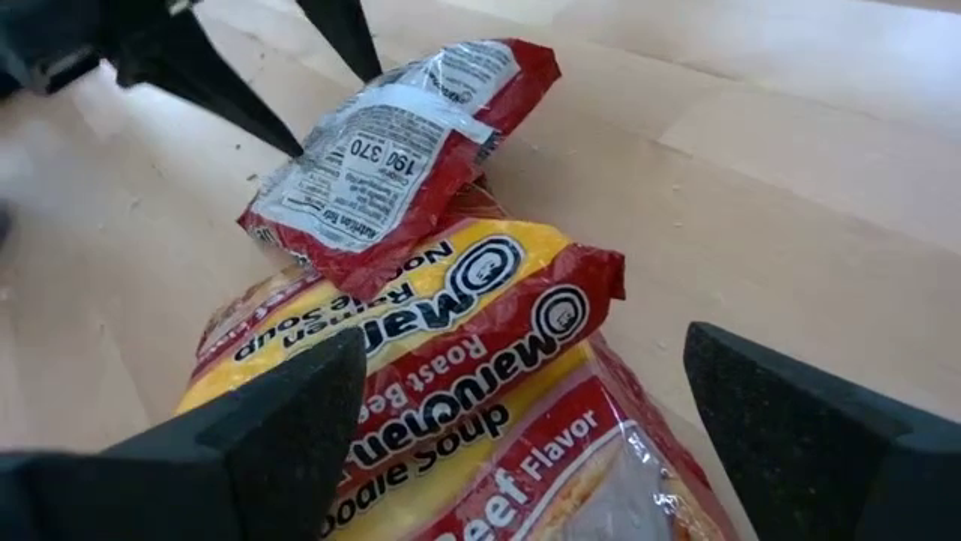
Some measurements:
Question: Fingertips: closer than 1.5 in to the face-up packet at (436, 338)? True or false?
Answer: True.

